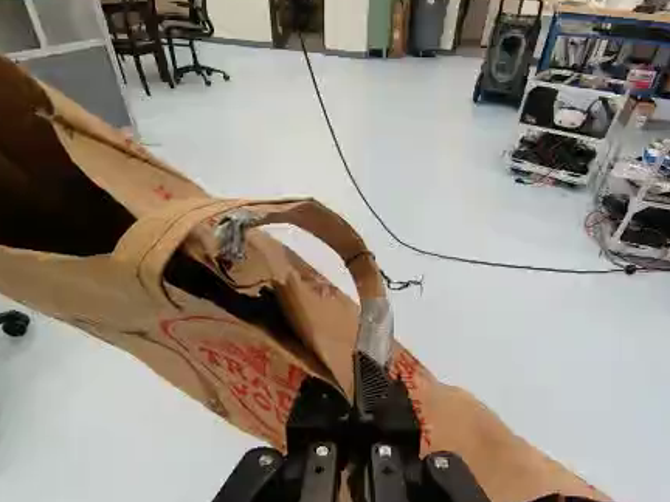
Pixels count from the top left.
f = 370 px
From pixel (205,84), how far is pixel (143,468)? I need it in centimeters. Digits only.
459.0
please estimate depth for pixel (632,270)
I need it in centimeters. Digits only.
170.4
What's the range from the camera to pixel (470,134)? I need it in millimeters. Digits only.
3381
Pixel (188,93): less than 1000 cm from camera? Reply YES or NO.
YES
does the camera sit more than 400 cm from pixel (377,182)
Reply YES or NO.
NO
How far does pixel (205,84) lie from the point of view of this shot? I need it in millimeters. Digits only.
4670
